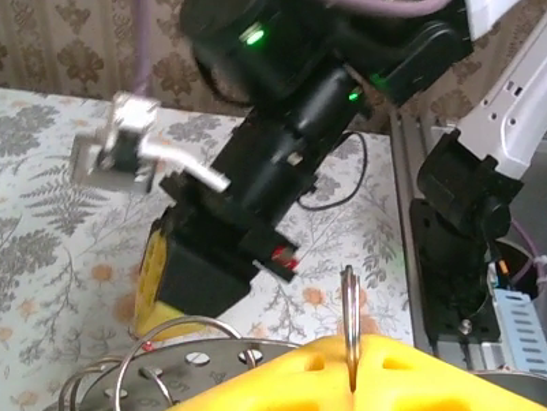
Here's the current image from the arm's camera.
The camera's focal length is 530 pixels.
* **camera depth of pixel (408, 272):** 55.3 centimetres.
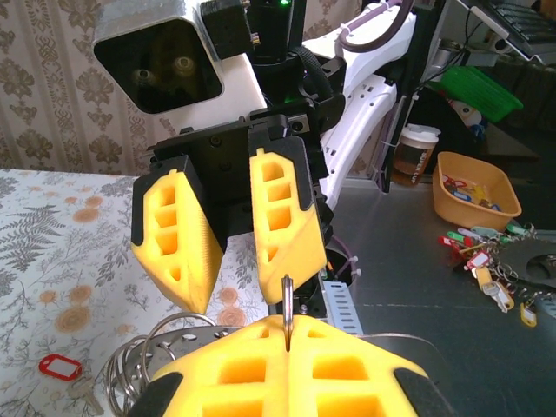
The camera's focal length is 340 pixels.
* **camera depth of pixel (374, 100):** 46.1 centimetres.
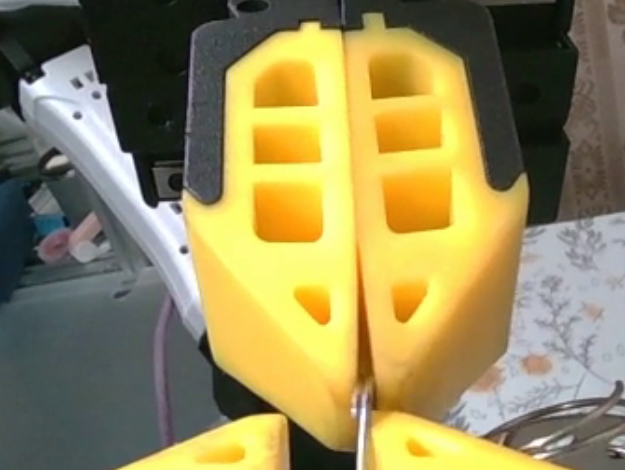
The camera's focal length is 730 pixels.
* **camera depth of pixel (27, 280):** 88.2 centimetres.
